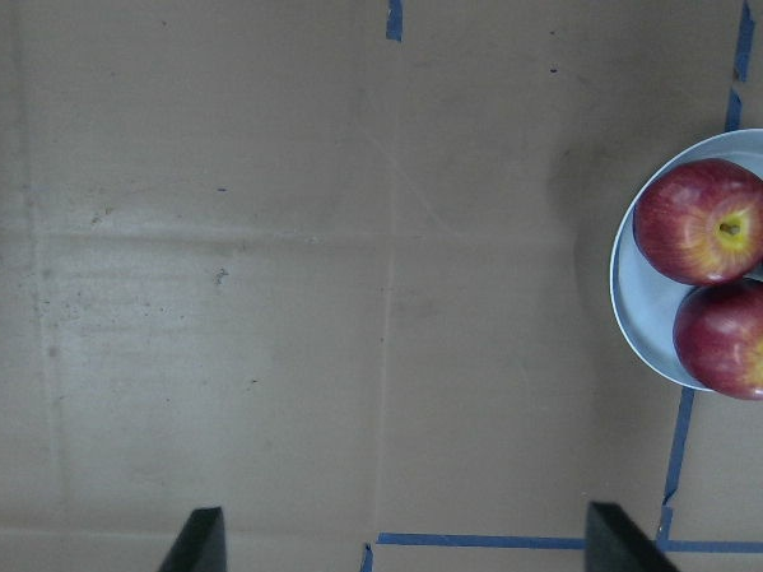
**Question:** What distance is the plate @ (645, 298) from the robot's fingertips, in metres? Return JSON.
**Answer:** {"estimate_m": 0.335}

**Question:** gripper has to go right for the apple @ (699, 215)? Return JSON.
**Answer:** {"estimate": true}

**Question:** In the wrist image, what vertical offset does the apple @ (699, 215) have from the end effector's pointing axis, in metres? Return JSON. Count up as positive.
**Answer:** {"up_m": 0.092}

**Question:** How much more forward travel do the fingers need to be level with the apple @ (699, 215), in metres? Return JSON.
**Answer:** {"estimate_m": 0.203}

